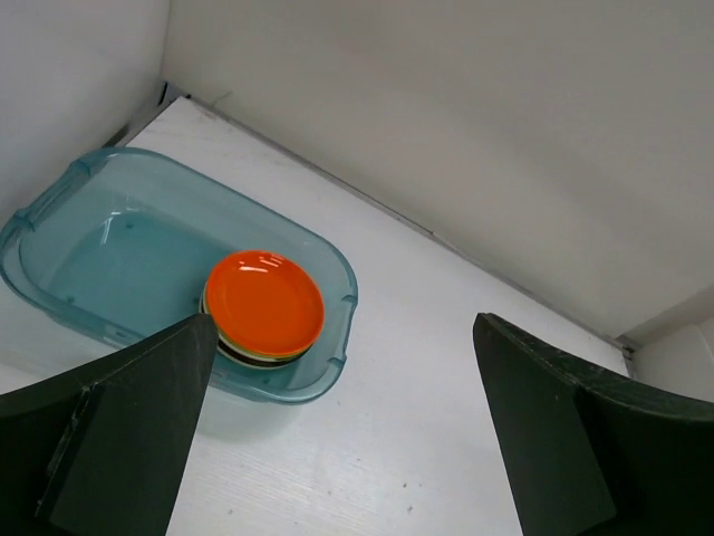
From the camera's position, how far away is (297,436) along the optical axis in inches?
20.34

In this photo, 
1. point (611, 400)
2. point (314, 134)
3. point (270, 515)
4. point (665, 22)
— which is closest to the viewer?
point (611, 400)

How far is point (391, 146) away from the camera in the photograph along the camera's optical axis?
80.0 centimetres

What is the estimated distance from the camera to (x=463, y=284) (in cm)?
85.7

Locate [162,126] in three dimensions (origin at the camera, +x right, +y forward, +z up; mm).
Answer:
(-317, 694, 236)

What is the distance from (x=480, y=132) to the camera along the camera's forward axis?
751mm

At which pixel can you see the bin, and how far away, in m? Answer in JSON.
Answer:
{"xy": [66, 184], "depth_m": 0.457}

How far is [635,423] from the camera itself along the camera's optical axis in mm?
63

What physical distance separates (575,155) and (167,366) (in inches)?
31.41

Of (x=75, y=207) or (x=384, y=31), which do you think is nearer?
(x=75, y=207)

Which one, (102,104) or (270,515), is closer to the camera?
(270,515)

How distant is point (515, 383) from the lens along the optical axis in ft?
0.368

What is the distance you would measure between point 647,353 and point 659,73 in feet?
2.227

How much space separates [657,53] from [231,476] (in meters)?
0.790

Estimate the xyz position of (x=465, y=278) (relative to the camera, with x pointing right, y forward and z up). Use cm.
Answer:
(21.1, 87.2, -0.9)

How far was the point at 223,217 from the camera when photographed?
23.70 inches

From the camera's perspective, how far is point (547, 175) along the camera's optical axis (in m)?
0.785

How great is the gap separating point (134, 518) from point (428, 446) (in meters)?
0.556
